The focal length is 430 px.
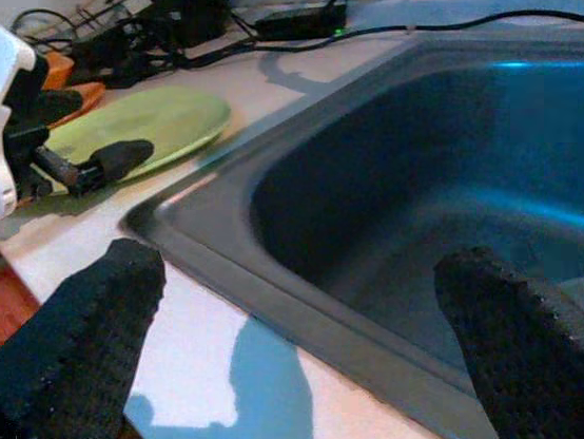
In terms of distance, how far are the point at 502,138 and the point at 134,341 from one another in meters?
0.455

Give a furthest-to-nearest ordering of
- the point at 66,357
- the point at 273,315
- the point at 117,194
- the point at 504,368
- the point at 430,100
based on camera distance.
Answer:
the point at 430,100, the point at 117,194, the point at 273,315, the point at 504,368, the point at 66,357

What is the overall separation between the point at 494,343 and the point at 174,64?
2.099 feet

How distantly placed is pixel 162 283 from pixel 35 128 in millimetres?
208

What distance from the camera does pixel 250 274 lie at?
0.225 metres

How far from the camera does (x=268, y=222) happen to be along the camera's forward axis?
0.319m

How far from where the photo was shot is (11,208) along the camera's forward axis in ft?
0.806

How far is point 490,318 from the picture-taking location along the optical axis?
83 millimetres

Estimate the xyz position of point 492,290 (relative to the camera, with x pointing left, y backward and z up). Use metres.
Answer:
(-0.038, -0.082, -0.014)

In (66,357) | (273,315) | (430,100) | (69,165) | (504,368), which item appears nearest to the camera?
(66,357)

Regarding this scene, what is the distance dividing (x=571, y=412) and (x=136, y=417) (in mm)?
157

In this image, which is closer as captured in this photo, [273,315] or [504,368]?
[504,368]

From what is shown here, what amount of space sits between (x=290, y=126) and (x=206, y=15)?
1.555ft

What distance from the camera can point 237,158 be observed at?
340mm

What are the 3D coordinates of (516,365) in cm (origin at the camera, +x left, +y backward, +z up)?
(-4.0, -7.6, -2.6)

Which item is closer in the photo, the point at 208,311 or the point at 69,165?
the point at 208,311

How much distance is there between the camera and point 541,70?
1.314 ft

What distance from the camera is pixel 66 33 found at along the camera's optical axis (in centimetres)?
75.3

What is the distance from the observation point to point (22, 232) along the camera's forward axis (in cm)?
30.9

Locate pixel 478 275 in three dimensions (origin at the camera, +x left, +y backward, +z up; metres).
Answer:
(-0.037, -0.086, -0.011)

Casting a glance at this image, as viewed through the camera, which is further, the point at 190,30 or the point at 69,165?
the point at 190,30

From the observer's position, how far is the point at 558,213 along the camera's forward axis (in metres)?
0.448

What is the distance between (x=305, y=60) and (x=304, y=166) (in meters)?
0.233
